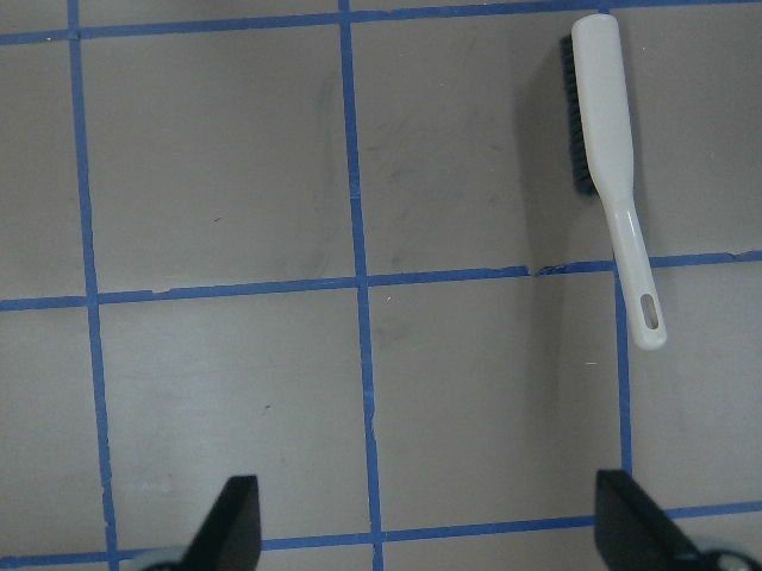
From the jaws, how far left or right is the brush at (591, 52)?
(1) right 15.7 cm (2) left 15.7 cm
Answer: 1
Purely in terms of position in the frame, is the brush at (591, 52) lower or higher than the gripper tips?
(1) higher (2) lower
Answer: 1
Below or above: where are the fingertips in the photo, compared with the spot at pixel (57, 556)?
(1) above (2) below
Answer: 1
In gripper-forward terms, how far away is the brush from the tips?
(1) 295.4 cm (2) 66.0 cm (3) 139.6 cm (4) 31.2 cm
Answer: 4
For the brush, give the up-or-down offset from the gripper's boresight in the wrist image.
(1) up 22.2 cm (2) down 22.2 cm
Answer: 1
